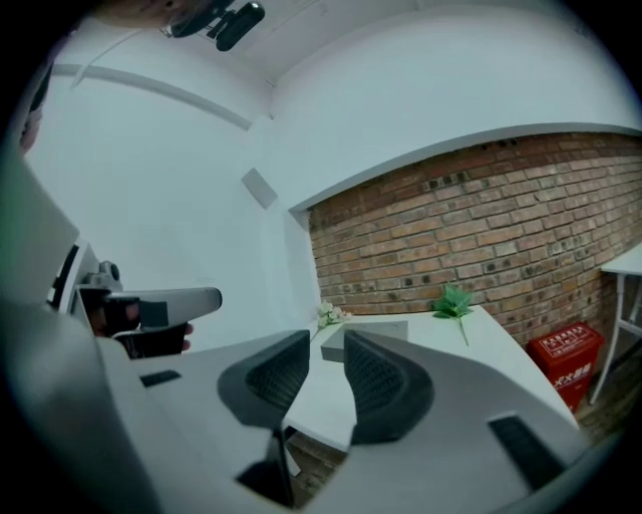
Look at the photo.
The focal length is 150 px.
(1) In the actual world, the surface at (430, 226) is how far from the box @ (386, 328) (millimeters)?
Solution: 475 mm
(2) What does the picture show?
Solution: A fisheye view past a gripper's two dark fingers shows a white table with a grey box, flowers and a green plant sprig on it, in a room with white walls, a brick wall section and a red box on the floor.
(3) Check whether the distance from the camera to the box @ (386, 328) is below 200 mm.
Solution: No
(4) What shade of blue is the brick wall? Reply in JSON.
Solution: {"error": "the brick wall is not blue", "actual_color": "reddish-brown"}
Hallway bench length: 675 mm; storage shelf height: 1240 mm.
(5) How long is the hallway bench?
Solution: 675 mm
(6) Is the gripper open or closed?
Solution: The gripper is open.
